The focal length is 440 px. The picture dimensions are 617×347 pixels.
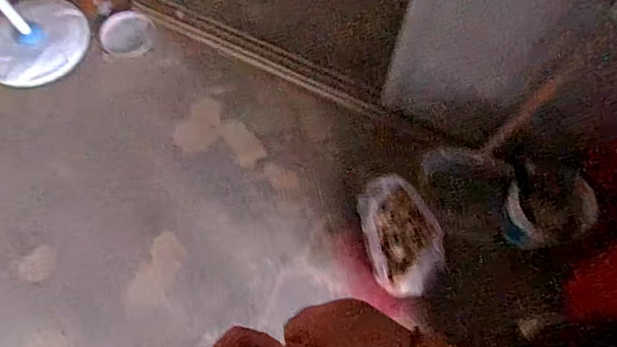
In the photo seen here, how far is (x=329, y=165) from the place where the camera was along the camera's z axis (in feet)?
4.535

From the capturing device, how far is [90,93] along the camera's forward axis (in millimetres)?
1508

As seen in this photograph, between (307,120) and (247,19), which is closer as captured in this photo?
(307,120)

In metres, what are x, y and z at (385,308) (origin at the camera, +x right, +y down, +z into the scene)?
(0.214, 0.378, 1.238)

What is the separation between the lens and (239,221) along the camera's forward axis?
1394 mm

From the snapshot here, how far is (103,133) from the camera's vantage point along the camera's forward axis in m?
1.418

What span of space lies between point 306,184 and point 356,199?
0.175 m

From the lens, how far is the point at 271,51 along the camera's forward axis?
1583 mm

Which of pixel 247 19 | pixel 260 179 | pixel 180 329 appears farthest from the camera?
pixel 247 19

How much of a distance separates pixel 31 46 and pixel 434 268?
144.2cm

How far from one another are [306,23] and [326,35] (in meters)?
0.090

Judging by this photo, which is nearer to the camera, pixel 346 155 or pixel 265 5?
pixel 346 155

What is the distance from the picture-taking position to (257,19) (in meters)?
1.564

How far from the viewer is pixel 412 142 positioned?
122.6 cm

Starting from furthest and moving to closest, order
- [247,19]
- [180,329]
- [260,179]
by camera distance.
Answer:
[247,19] > [260,179] > [180,329]

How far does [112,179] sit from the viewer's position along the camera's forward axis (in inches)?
54.30

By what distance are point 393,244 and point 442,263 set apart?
0.156 m

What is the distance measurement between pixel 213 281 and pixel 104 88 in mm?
753

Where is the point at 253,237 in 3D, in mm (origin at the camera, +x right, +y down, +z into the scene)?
(-172, 201, 1381)

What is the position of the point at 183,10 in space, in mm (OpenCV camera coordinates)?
(-461, -601, 1629)

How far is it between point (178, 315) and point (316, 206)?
0.513m

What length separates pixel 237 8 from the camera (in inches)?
62.69

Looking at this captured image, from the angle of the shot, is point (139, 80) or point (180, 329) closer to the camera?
point (180, 329)
